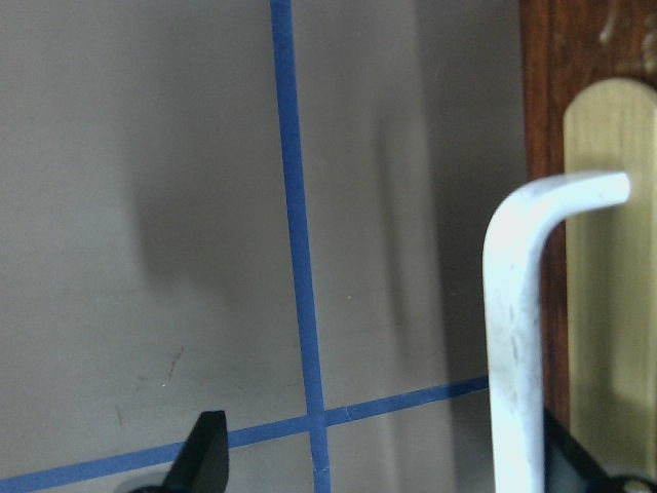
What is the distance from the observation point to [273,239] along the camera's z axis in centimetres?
24.8

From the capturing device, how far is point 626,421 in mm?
135

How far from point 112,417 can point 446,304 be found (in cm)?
19.1

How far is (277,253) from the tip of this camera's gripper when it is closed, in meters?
0.113

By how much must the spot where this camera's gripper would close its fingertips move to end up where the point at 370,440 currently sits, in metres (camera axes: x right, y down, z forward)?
(0.011, 0.058, 0.125)

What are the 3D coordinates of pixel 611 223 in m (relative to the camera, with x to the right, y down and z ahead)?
(0.079, -0.007, 0.134)

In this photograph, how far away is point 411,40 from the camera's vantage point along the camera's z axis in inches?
9.85

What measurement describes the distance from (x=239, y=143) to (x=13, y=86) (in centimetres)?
9.8

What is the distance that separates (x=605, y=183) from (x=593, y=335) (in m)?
0.047

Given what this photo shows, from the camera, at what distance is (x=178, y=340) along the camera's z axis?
0.243 meters

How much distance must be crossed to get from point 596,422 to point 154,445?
0.208m

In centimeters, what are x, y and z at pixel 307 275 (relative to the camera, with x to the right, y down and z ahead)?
(-1.3, 1.5, 25.6)

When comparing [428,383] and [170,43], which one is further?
[428,383]

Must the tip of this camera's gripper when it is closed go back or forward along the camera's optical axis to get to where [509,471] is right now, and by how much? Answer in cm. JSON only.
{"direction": "back", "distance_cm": 3.1}

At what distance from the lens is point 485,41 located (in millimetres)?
262

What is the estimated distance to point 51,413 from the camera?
23.2 cm

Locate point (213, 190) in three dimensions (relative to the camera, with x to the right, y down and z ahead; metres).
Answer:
(-0.058, -0.029, 0.235)

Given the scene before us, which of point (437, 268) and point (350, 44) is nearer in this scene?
point (350, 44)

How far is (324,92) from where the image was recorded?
0.242m

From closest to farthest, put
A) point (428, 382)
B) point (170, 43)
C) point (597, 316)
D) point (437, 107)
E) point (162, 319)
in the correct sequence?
point (597, 316) → point (170, 43) → point (162, 319) → point (437, 107) → point (428, 382)

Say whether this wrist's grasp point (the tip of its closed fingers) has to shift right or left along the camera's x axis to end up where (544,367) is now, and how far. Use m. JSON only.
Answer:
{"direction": "right", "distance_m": 0.068}

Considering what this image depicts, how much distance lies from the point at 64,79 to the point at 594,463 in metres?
0.240

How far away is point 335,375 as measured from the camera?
0.272 m

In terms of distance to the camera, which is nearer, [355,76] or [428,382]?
[355,76]

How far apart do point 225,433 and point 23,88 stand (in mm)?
172

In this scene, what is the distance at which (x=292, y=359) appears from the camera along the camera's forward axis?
262 mm

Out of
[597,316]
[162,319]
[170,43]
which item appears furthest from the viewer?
[162,319]
